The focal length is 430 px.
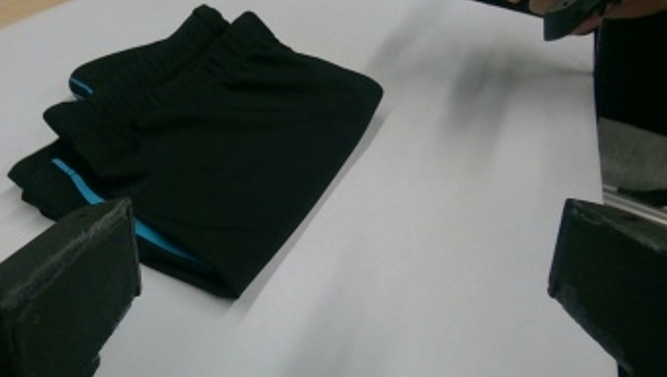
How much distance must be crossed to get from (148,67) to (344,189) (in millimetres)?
166

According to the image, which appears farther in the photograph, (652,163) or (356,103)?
(652,163)

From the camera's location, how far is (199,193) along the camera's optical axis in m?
0.240

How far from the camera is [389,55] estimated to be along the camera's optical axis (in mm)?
414

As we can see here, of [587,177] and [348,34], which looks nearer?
[587,177]

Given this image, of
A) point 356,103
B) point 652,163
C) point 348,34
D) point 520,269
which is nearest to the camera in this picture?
point 520,269

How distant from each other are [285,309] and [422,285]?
0.077 m

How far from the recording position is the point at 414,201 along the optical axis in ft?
0.928

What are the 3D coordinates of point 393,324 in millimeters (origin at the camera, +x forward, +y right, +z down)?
(219, 30, 69)

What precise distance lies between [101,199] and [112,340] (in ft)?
0.270

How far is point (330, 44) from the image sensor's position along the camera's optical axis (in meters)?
0.414

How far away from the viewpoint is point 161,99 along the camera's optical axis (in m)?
0.280

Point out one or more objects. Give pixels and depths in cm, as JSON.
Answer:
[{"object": "garment", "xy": [224, 134], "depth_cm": 27.6}]

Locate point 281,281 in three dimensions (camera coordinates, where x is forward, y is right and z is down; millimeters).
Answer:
(225, -28, 49)

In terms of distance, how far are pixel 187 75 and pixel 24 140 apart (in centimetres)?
11.6

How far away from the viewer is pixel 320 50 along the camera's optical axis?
1.322ft

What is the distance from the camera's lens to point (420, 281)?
0.240 m

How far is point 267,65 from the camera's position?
1.029 ft
